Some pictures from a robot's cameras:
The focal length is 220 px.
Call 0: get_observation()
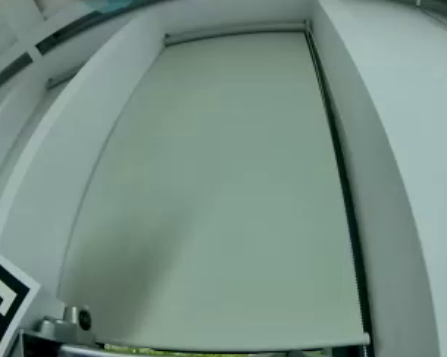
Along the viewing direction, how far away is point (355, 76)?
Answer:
Around 17.8 in.
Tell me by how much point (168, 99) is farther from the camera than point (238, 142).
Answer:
The gap is 9.3 in.
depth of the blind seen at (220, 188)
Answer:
Looks like 22.4 in.
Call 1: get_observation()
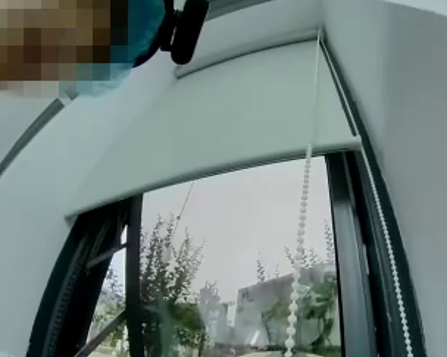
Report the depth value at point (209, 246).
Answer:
I'd estimate 24.0 in.
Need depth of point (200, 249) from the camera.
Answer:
The depth is 24.4 in.
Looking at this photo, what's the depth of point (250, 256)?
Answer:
21.2 in or so.
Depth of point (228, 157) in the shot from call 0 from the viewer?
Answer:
24.5 in, roughly.
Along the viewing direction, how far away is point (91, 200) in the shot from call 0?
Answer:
Roughly 27.0 in.
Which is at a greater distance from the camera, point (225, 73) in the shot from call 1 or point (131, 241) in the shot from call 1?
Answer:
Point (225, 73) in the shot from call 1.
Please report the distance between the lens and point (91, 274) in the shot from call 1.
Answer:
Approximately 24.1 in.
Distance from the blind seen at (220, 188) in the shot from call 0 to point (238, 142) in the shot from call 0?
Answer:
~6.1 in
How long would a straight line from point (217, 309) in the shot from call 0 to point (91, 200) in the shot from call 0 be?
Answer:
20.4 in or so.
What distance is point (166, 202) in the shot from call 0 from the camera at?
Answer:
Estimated at 23.2 in.
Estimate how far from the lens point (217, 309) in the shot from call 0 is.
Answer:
Estimated at 15.7 in.
